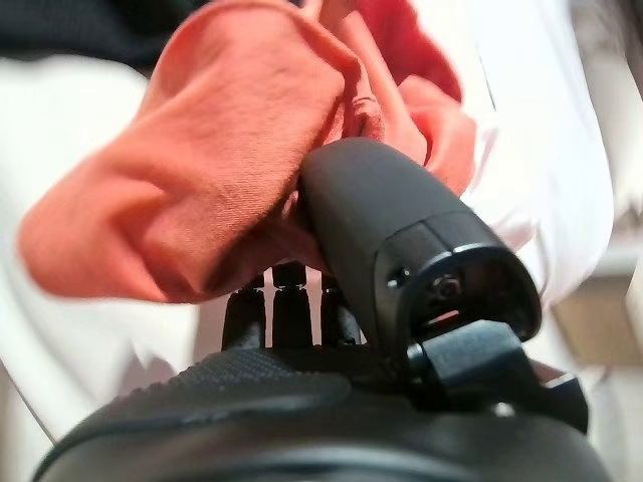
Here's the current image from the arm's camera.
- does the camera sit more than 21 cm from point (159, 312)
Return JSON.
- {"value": true}
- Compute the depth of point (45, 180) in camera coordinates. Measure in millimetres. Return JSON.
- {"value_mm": 271}
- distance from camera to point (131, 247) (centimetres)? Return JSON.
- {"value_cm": 9.6}
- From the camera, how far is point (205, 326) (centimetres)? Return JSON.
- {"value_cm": 28.7}
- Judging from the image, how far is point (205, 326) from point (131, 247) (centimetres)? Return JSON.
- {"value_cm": 21.2}
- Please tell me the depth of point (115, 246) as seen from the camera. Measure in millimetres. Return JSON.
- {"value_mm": 96}
